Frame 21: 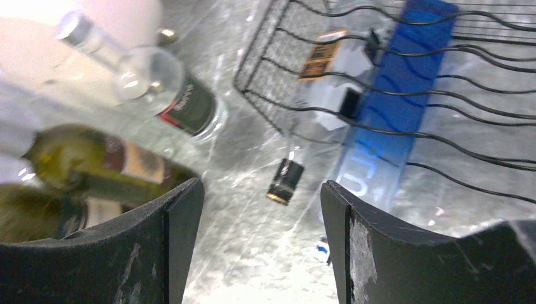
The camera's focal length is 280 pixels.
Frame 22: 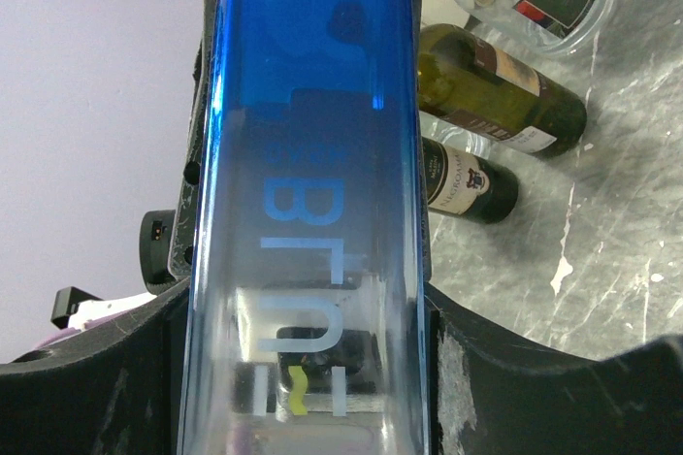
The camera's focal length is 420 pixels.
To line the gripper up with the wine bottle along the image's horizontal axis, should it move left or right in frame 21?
Left

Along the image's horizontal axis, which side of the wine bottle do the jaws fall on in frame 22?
Left

